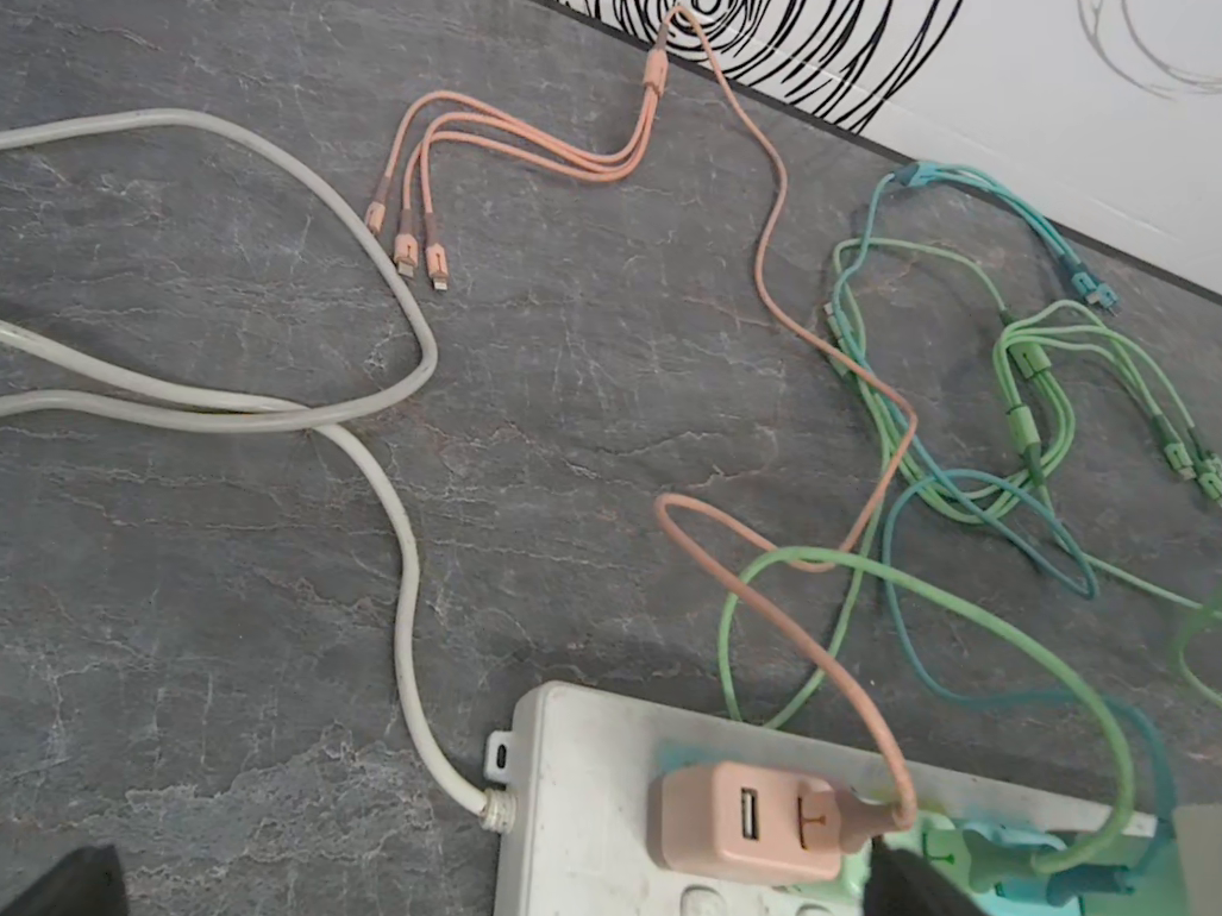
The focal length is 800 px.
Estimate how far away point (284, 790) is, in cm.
26.1
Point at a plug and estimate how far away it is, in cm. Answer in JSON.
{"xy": [752, 823], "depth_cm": 22.9}
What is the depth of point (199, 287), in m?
0.331
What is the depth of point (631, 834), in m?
0.262
